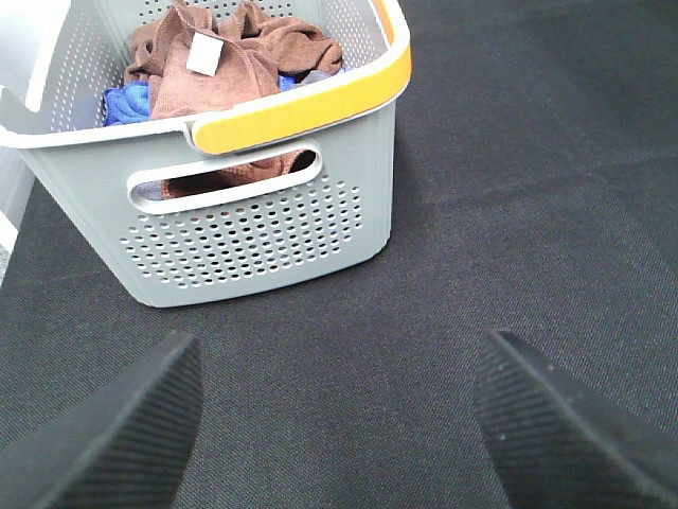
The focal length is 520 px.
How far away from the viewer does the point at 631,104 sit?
55.3cm

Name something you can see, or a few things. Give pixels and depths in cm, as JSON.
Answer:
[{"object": "blue cloth", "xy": [124, 105], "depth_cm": 49.5}, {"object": "grey perforated basket", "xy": [255, 229], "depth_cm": 37.3}, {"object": "brown towel", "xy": [237, 64], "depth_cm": 49.3}]

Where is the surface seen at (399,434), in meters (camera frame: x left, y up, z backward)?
(-0.042, -0.137, -0.355)

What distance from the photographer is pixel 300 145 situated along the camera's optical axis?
1.049 ft

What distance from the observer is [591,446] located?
74mm

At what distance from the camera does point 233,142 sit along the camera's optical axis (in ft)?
0.98

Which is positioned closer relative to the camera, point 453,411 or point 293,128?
point 293,128

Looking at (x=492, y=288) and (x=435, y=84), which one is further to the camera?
(x=435, y=84)

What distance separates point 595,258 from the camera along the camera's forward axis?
43.1 centimetres

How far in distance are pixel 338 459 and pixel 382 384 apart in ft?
0.20

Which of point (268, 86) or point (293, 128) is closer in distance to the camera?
point (293, 128)

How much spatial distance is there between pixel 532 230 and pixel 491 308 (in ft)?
0.30

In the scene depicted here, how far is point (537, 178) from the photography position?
1.628 feet

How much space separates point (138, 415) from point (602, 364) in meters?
0.37

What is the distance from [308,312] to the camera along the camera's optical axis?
424 mm

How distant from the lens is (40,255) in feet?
1.62

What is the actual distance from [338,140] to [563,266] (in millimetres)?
225

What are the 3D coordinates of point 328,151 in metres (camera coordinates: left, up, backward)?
(0.005, 0.052, -0.336)
